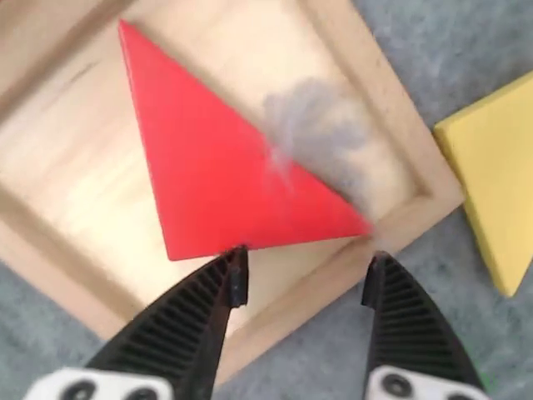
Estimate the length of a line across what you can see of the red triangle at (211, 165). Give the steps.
Real size ≈ 4.4 cm
Edges: (161, 227), (247, 122)
Size in the image = √((247 - 161)² + (227 - 122)²) = 136 px
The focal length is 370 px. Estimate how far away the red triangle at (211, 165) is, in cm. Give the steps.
Distance from the camera = focal length · real size / size in the image = 370 · 4.4 / 136 = 12.0 cm
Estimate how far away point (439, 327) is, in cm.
8.9
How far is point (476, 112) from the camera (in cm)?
11.9
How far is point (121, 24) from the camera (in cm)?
10.3
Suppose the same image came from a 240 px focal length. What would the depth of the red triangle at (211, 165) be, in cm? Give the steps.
Distance from the camera = focal length · real size / size in the image = 240 · 4.4 / 136 = 7.8 cm
